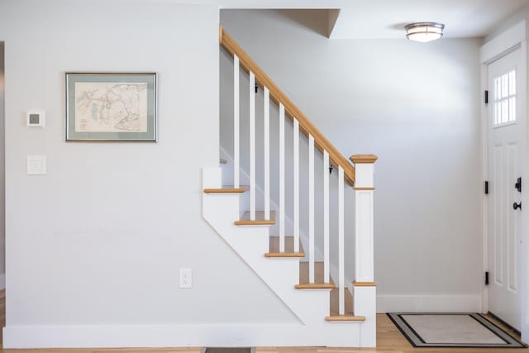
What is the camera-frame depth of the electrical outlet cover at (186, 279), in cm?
337.5
